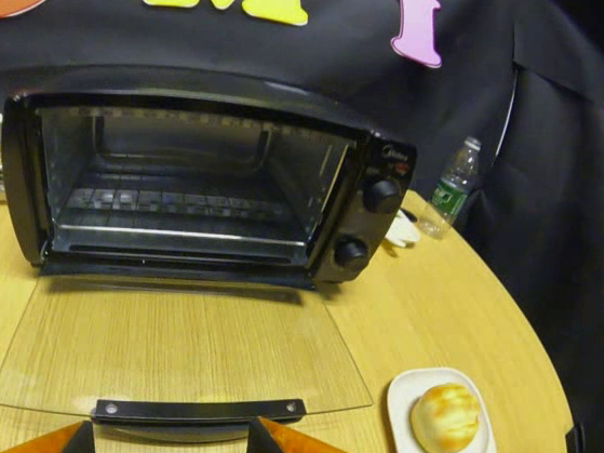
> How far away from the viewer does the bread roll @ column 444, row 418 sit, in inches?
8.7 in
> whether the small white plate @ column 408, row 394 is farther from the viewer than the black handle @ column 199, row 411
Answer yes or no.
Yes
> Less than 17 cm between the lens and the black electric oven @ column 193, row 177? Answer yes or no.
No
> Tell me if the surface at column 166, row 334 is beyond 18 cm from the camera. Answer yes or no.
Yes
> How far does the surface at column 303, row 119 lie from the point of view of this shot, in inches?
9.8 in
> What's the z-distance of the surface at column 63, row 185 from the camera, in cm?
25.1 cm
